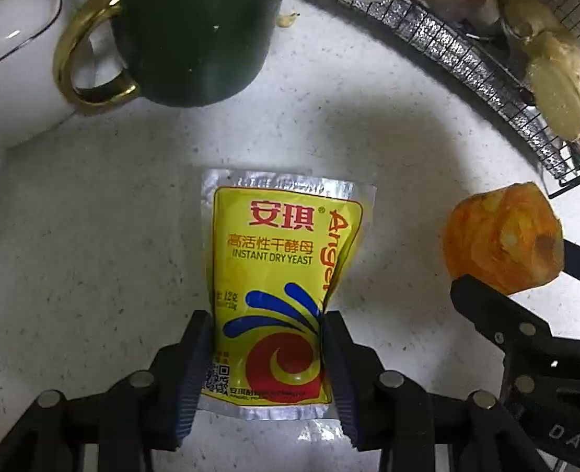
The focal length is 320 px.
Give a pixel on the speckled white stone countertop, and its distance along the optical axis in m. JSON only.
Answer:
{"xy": [77, 249], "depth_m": 0.128}

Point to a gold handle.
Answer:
(67, 56)

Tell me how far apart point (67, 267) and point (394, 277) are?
0.17 meters

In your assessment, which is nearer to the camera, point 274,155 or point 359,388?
point 359,388

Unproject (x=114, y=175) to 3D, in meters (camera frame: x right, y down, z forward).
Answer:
(-0.088, -0.031, 0.140)

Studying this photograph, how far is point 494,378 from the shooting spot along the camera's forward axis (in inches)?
6.44

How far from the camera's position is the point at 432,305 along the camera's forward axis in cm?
16.3

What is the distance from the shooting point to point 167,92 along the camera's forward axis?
0.467 ft

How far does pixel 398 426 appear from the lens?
5.1 cm

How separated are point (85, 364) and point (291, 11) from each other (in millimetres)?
258

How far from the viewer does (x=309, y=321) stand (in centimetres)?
10.2

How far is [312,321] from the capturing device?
0.10 metres

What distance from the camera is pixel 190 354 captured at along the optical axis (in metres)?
0.07

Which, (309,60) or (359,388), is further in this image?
(309,60)

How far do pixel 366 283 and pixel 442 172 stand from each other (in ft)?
0.30

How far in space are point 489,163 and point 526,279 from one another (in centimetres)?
10.9

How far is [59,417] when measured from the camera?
0.147 feet

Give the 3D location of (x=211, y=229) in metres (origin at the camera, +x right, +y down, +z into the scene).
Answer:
(-0.026, -0.002, 0.105)

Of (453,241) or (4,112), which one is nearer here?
(4,112)
